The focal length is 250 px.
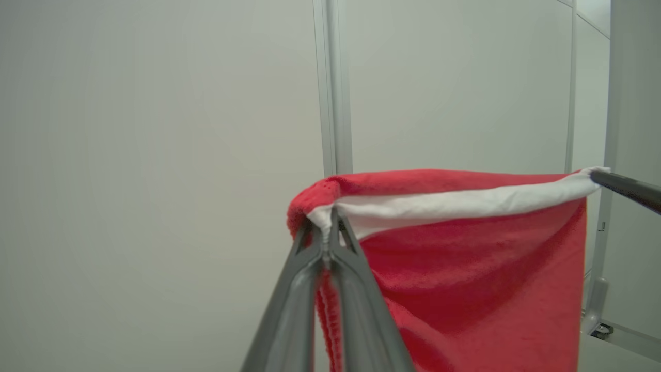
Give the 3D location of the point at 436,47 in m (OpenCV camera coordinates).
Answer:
(0.234, -0.337, 0.565)

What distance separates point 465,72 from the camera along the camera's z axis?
2.013 ft

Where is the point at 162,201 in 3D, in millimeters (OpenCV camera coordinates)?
(-259, 8, 385)

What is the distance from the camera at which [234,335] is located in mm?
461

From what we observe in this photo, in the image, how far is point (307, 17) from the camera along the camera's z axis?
45.0 centimetres

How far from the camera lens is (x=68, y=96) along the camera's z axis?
315mm

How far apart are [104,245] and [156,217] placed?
3.01 inches

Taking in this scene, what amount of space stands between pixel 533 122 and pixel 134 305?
3.555ft

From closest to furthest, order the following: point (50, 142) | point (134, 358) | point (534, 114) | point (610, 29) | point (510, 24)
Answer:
1. point (50, 142)
2. point (134, 358)
3. point (510, 24)
4. point (534, 114)
5. point (610, 29)

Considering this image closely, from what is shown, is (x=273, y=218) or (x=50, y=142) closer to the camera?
(x=50, y=142)

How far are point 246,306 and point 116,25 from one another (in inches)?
18.84

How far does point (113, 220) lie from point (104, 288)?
102 millimetres

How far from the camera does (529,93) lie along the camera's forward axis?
29.08 inches

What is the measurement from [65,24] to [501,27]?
0.892 m

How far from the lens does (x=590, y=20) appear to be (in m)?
0.798

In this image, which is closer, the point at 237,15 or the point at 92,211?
the point at 92,211

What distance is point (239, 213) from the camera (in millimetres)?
445

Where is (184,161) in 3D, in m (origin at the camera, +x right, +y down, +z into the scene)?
(-0.231, -0.055, 0.393)

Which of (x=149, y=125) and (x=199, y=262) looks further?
(x=199, y=262)

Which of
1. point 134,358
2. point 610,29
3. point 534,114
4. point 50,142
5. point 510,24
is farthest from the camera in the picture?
point 610,29

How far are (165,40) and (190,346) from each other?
0.489 m

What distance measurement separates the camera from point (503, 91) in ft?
2.250

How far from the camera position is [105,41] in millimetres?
326
